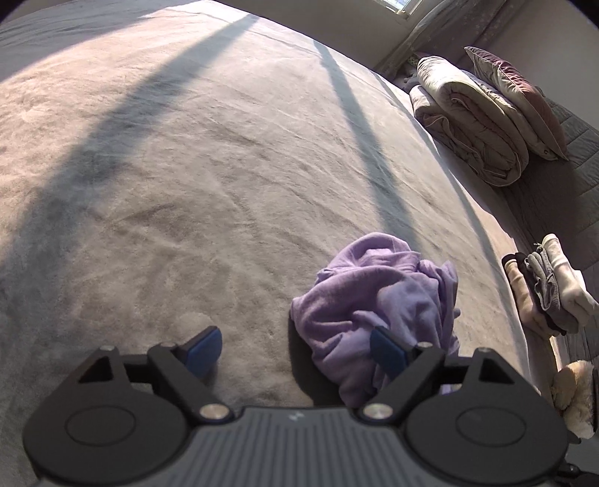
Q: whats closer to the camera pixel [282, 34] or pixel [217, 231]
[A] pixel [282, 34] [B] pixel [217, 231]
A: [B] pixel [217, 231]
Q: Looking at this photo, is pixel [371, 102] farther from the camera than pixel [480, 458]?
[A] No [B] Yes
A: [B] Yes
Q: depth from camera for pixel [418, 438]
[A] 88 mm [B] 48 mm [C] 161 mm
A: [B] 48 mm
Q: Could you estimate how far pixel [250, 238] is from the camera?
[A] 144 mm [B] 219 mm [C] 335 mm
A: [B] 219 mm
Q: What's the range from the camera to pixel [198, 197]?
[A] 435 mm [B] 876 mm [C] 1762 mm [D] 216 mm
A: [D] 216 mm
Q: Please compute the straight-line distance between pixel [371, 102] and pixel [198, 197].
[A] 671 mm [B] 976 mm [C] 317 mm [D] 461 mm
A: [A] 671 mm
